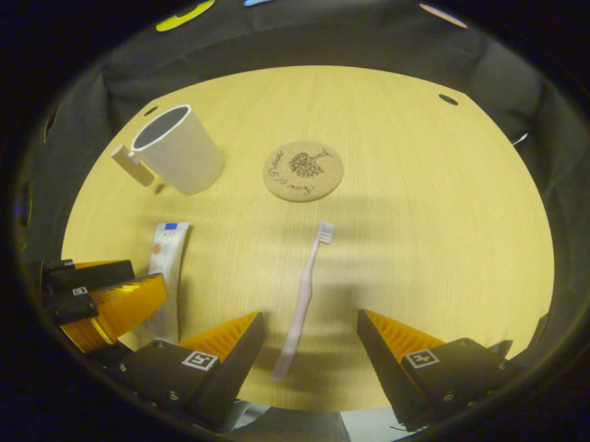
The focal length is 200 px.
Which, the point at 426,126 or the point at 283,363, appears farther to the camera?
the point at 426,126

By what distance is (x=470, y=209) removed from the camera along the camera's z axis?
0.177m

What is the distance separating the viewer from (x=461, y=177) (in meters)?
0.198

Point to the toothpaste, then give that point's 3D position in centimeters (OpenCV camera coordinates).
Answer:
[168, 270], at (-14.5, 5.9, 19.0)

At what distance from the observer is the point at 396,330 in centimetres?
10.0

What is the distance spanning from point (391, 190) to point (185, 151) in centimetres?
22.8

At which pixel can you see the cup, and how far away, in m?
(180, 150), 0.172 m

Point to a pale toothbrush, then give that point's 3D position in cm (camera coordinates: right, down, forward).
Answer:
[305,298], at (0.9, 7.7, 16.7)

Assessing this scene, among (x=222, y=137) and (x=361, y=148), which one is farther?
(x=222, y=137)

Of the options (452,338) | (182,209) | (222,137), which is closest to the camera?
(452,338)

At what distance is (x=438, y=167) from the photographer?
212 mm

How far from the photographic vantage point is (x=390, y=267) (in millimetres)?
171

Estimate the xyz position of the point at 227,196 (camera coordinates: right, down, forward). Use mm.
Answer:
(-82, -35, 235)

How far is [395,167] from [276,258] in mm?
185

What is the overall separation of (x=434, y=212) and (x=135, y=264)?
39.5 cm

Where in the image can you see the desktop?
[441,233]

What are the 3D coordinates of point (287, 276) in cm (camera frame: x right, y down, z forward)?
(-0.7, 5.8, 18.2)

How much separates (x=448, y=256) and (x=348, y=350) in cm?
14.7

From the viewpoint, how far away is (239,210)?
223mm

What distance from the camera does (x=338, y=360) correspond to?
0.460 feet

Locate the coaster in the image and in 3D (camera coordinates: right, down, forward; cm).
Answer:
[303, 170], at (0.9, -6.7, 23.2)

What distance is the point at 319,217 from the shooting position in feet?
0.672
